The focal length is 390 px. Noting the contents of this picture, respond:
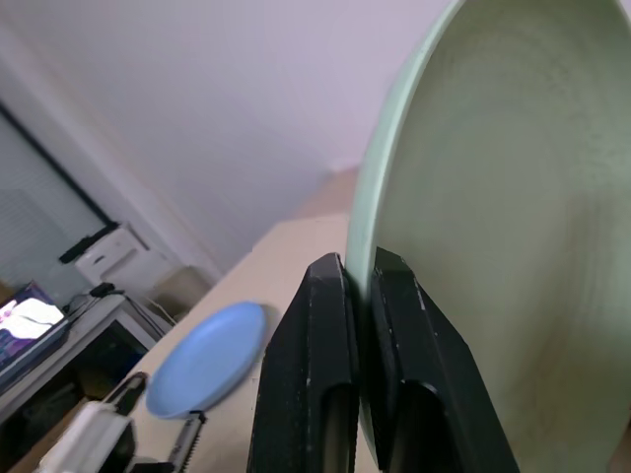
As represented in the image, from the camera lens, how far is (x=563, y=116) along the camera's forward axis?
0.507 feet

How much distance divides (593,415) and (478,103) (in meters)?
0.13

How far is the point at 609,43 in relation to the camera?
14.2 cm

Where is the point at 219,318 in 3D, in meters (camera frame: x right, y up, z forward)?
(-0.141, -0.128, 0.602)

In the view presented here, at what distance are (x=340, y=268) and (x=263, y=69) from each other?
83.4cm

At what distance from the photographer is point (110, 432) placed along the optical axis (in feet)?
0.69

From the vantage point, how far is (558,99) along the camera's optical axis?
149 mm

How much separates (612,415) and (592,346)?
0.090 ft

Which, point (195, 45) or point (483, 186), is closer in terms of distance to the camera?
point (483, 186)

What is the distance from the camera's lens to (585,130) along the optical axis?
163mm

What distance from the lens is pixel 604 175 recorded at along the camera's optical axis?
173mm

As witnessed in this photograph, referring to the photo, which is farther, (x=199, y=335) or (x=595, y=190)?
(x=199, y=335)

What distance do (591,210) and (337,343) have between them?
0.17m

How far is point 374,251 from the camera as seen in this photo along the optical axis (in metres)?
0.08

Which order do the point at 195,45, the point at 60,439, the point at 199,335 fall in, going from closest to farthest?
the point at 60,439 → the point at 199,335 → the point at 195,45

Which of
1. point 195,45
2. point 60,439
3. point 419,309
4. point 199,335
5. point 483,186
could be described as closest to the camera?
point 419,309

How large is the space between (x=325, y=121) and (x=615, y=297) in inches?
28.10

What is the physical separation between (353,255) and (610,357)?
15.9 centimetres

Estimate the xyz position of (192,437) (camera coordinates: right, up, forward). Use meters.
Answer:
(-0.079, -0.135, 0.259)

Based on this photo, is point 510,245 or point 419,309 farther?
point 510,245

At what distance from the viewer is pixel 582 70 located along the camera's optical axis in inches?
5.81

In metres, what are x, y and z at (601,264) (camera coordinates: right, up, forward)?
(0.134, -0.013, 0.177)

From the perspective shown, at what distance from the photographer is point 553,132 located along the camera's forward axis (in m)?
0.15
